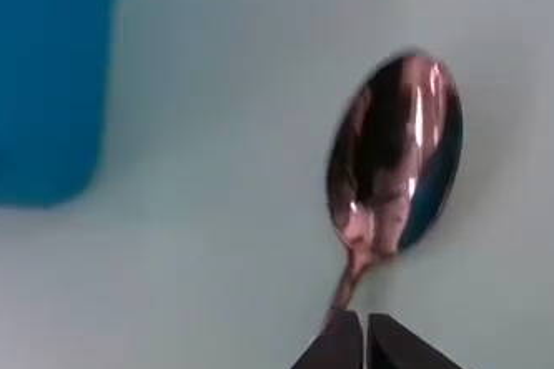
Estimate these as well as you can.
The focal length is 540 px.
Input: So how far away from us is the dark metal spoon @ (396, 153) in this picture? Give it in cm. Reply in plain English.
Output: From the viewpoint of this photo, the dark metal spoon @ (396, 153) is 13.5 cm away.
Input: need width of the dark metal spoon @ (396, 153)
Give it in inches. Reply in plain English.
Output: The real-world width of the dark metal spoon @ (396, 153) is close to 1.2 in.
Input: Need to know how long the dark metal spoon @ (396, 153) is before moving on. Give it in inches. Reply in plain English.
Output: In the real world, the longest dimension of the dark metal spoon @ (396, 153) is about 2.4 in.
